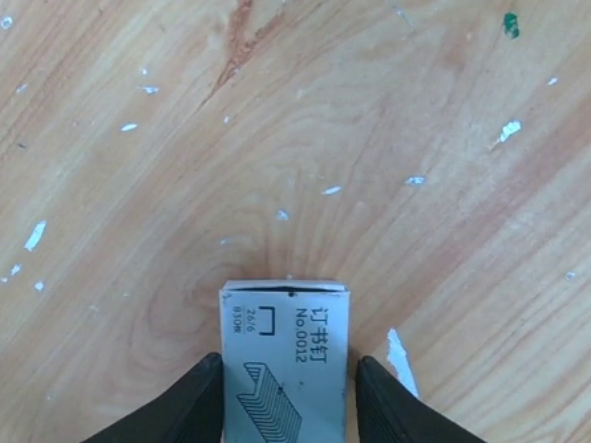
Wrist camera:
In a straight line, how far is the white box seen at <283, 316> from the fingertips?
21mm.

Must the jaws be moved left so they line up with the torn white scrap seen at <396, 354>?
No.

